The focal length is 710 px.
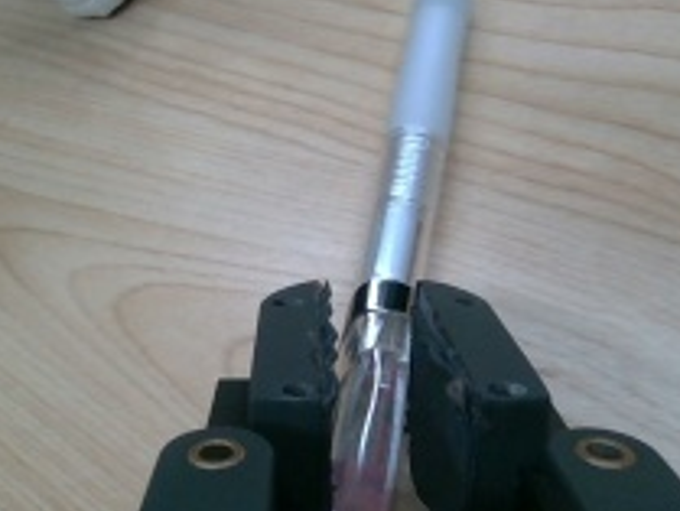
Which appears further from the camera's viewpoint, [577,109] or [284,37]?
[284,37]

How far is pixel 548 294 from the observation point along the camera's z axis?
0.378 feet

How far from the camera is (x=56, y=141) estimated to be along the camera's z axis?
174mm

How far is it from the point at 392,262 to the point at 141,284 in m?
0.06

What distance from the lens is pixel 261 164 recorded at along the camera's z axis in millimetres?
149

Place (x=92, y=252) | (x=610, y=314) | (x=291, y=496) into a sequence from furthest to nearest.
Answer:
(x=92, y=252), (x=610, y=314), (x=291, y=496)

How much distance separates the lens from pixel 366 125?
0.475ft

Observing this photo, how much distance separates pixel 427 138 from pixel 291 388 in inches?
2.79

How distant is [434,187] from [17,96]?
124 millimetres

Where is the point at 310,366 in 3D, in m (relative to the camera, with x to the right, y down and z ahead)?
(-0.003, 0.012, 0.077)

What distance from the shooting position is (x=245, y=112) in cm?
15.8

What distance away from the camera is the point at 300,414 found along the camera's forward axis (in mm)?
71

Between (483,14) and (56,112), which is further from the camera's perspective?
(56,112)

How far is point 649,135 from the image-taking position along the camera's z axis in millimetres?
124

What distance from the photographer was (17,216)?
0.17 metres

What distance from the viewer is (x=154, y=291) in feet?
0.46

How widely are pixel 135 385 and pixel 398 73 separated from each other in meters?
0.08

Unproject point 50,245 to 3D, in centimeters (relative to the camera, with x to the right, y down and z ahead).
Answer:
(-6.5, -0.2, 15.7)

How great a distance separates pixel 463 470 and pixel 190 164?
0.10 m

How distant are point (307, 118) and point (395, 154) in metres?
0.03

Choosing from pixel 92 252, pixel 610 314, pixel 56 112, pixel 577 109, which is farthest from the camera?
pixel 56 112

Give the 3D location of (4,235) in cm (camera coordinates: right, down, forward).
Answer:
(-7.9, -0.5, 16.3)

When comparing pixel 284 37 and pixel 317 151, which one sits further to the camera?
pixel 284 37
